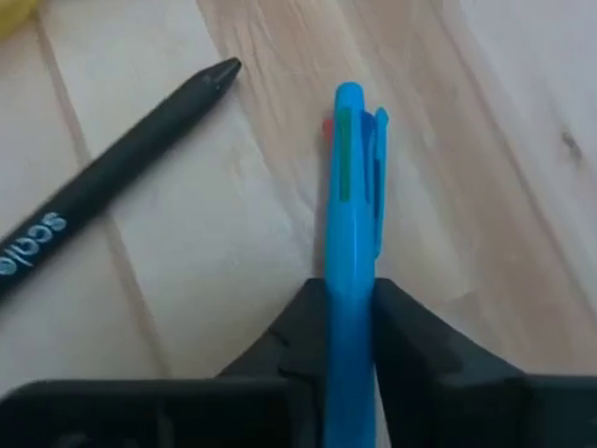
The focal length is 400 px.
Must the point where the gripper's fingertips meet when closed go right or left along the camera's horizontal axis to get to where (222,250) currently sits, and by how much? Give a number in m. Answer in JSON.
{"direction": "left", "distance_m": 0.033}

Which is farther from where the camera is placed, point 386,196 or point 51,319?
point 386,196

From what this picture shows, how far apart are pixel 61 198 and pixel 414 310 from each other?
0.087 m

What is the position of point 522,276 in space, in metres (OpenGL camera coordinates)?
(0.069, -0.016, -0.122)

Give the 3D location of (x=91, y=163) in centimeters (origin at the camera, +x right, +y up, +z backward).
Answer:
(-5.3, 1.5, -10.4)

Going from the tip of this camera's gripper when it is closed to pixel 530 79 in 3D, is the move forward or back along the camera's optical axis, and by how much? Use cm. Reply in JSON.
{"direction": "forward", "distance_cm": 2.9}

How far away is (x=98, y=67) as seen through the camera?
11.5 centimetres

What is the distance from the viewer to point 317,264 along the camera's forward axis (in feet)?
0.371

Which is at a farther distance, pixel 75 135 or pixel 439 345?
pixel 75 135

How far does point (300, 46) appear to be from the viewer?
0.414ft

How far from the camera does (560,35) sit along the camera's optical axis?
0.144 m

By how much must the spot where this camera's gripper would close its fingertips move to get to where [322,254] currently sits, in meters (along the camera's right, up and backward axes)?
(-0.006, 0.011, -0.005)

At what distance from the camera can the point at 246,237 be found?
112mm

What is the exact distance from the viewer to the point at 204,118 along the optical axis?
0.117 metres

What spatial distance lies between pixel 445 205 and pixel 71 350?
10.9 centimetres

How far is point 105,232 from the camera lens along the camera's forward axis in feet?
0.349

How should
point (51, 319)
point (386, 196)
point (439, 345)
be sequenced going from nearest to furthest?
point (439, 345)
point (51, 319)
point (386, 196)

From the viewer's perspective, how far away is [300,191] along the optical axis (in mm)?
117

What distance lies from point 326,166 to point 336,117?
0.014m

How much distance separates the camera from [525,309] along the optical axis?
0.394ft

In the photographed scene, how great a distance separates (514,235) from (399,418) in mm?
76

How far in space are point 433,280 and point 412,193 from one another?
0.027m

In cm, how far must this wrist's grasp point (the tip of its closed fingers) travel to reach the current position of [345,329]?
1.5

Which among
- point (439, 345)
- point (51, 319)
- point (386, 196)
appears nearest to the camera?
point (439, 345)

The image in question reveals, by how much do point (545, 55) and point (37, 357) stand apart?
18.1 cm

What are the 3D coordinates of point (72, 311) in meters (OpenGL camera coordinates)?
(-0.056, -0.022, -0.101)

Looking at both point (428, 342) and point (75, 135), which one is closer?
point (428, 342)
